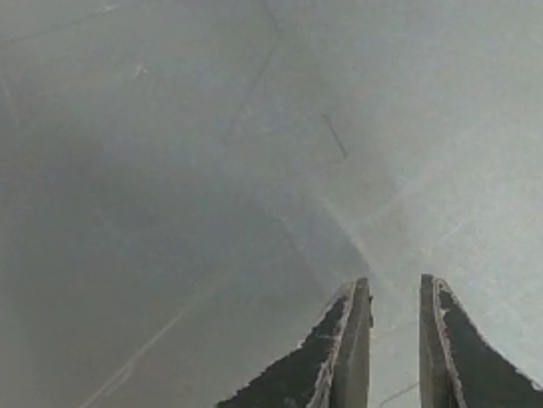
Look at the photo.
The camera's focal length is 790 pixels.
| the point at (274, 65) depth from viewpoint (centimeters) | 16.1 |
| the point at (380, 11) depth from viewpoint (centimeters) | 16.2 |
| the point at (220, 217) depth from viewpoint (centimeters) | 16.4 |
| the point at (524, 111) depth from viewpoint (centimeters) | 16.8 |
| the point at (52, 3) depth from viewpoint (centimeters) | 15.5 |
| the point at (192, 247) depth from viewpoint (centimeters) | 16.4 |
